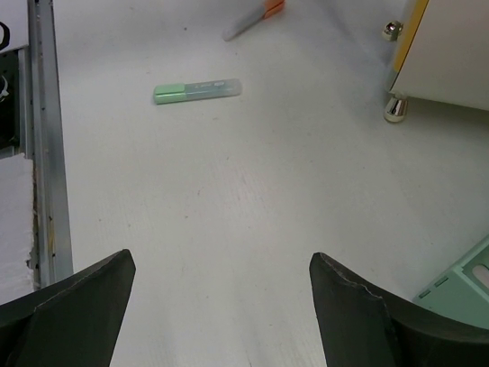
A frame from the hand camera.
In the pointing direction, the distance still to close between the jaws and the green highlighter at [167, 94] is 34.8 centimeters.
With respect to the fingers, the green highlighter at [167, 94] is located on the left.
